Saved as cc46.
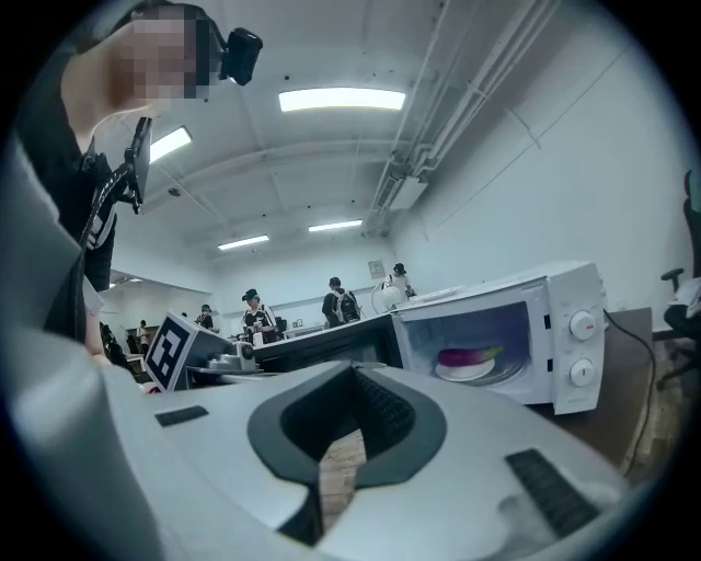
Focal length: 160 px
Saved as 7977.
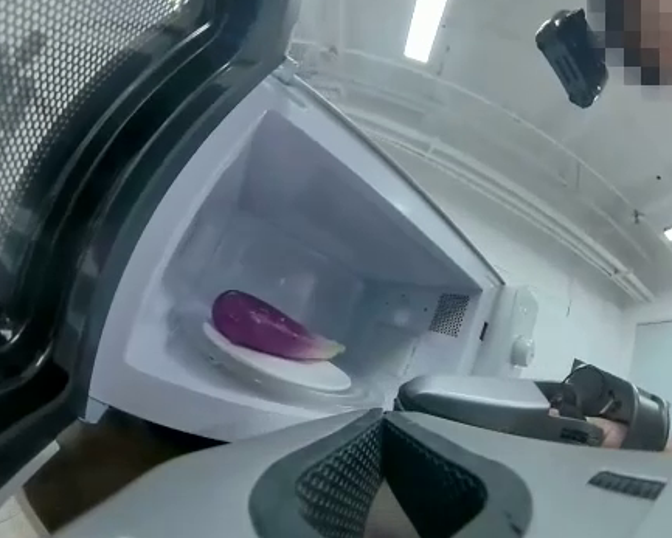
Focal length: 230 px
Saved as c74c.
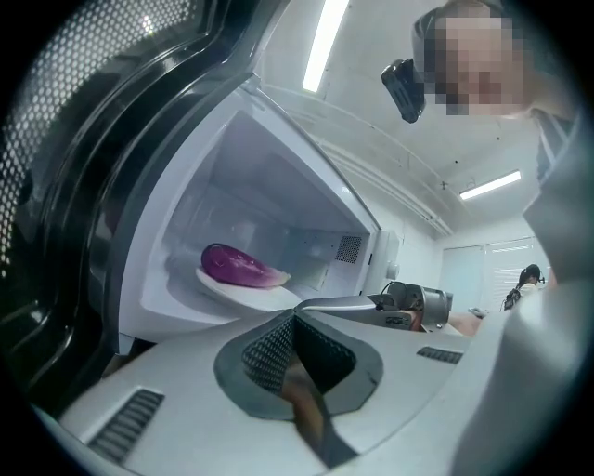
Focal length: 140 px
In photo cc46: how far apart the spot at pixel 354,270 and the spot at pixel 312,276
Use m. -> approximately 1.18 m
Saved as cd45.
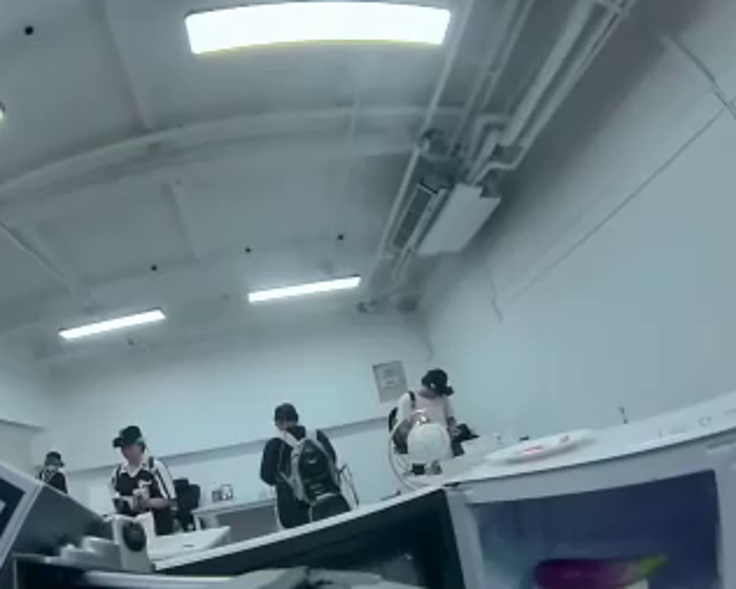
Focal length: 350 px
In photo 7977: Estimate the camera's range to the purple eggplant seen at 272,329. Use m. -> approximately 0.22 m
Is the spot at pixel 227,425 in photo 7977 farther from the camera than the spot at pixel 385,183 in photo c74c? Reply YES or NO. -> NO
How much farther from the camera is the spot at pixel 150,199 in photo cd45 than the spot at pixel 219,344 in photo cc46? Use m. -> 2.57 m
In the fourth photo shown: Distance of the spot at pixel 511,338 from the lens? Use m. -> approximately 3.51 m
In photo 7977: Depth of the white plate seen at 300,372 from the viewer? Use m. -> approximately 0.21 m
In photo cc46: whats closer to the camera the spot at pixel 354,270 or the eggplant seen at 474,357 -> the eggplant seen at 474,357
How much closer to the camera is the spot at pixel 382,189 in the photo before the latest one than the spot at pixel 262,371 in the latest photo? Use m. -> 1.90 m
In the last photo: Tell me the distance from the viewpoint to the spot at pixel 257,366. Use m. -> approximately 4.36 m
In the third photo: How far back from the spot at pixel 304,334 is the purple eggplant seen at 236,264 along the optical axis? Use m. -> approximately 0.08 m
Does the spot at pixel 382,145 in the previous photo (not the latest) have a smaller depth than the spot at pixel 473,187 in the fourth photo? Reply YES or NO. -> YES
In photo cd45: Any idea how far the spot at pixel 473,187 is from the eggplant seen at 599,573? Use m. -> approximately 3.05 m
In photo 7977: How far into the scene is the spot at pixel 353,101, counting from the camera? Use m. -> approximately 2.31 m
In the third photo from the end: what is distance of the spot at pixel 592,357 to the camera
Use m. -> approximately 1.82 m
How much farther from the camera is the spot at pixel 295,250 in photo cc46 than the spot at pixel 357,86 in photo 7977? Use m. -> 2.17 m
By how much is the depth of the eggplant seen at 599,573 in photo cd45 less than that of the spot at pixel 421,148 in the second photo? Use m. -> 1.89 m
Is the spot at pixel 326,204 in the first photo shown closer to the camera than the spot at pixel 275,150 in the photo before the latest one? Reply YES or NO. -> NO
